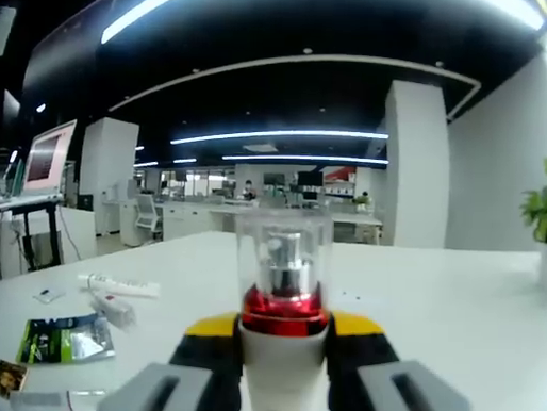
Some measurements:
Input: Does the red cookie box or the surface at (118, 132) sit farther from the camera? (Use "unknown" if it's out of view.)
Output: unknown
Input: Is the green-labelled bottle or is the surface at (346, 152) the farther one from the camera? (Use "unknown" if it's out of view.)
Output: unknown
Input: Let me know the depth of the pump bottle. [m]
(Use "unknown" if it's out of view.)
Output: 0.08 m
